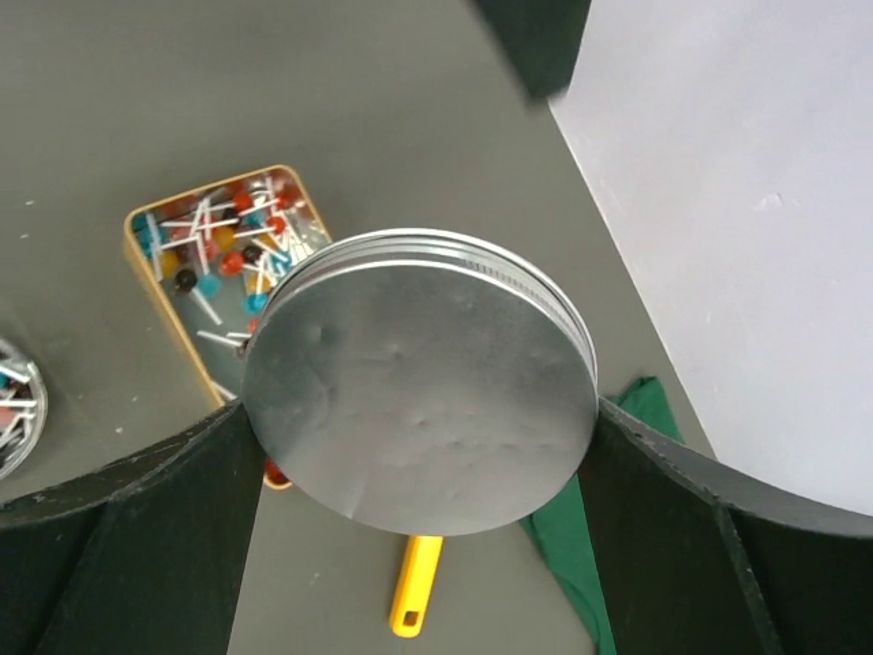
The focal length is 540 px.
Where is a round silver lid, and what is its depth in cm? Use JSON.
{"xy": [426, 384], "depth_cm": 11.4}
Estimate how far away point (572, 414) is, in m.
0.116
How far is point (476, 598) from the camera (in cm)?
45.4
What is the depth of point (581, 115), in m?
0.567
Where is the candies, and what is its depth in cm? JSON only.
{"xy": [225, 261], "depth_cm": 37.0}
